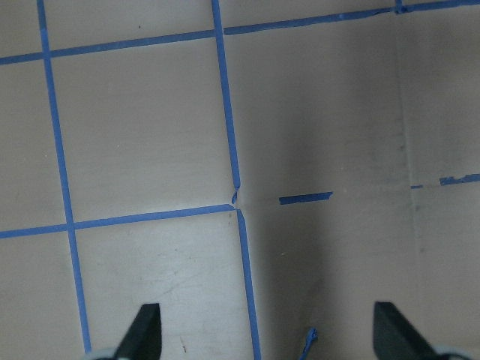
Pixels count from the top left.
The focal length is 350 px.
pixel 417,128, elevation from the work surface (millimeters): 0
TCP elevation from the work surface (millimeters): 327
